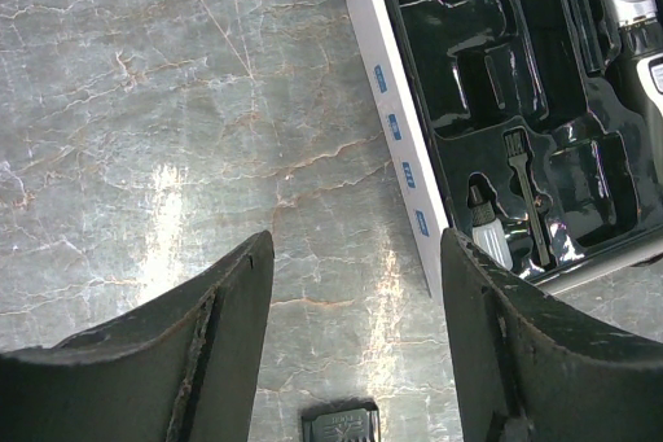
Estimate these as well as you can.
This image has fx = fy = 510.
- If the gripper must move toward the black-and-silver clipper, should it shift left or right in the camera image?
- Right
- If the gripper moved left, as seen from its wrist camera, would that carry it toward the black-and-silver clipper?
- No
